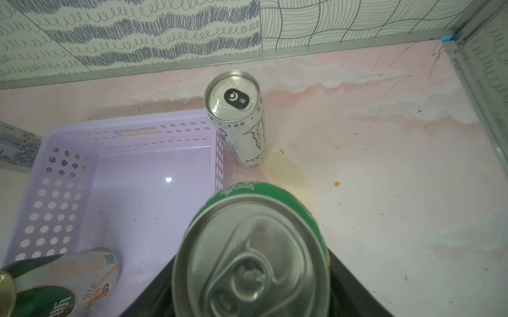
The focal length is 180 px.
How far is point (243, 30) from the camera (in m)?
0.350
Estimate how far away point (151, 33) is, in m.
0.349
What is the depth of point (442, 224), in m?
0.239
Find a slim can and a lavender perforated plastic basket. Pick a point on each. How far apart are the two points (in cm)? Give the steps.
Slim can: pixel (233, 100), depth ≈ 16.5 cm
Lavender perforated plastic basket: pixel (124, 176), depth ≈ 31.1 cm
Difference in the image plane ≈ 22.2 cm
Depth difference = 31.1 - 16.5 = 14.6 cm
Straight-line distance = sqrt(difference in the image plane^2 + depth difference^2) = sqrt(22.2^2 + 14.6^2) = 26.6 cm
